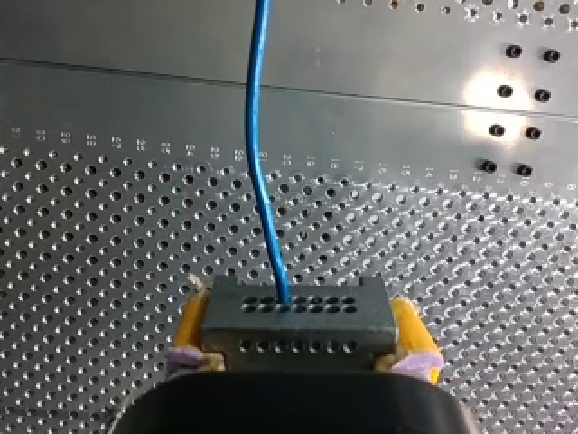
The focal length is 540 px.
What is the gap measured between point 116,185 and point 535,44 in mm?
353

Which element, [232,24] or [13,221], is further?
[13,221]

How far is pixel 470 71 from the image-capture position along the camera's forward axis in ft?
1.41

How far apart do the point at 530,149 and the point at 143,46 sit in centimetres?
32.0

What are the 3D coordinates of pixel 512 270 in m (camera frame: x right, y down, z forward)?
(0.197, 0.047, 0.478)

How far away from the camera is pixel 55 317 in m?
0.49

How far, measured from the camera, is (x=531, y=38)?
424 millimetres

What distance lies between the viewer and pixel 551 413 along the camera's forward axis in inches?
20.47

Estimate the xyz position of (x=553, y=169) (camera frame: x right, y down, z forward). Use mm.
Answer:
(220, -40, 453)

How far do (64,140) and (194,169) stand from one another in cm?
10.6

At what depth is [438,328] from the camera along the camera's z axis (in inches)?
19.45

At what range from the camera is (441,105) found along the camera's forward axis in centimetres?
43.9

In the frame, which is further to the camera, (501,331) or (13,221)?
(501,331)

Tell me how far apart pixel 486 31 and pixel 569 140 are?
0.372ft

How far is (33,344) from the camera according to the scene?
0.50 meters

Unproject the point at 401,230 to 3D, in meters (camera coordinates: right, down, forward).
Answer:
(0.097, 0.012, 0.468)

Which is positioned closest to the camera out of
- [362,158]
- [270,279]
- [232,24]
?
[232,24]

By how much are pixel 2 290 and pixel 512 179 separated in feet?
1.48

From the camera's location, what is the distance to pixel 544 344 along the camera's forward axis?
49.9cm

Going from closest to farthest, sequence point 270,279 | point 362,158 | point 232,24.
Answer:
point 232,24
point 362,158
point 270,279

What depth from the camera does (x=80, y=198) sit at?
0.46m

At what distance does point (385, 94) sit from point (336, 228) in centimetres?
11.8
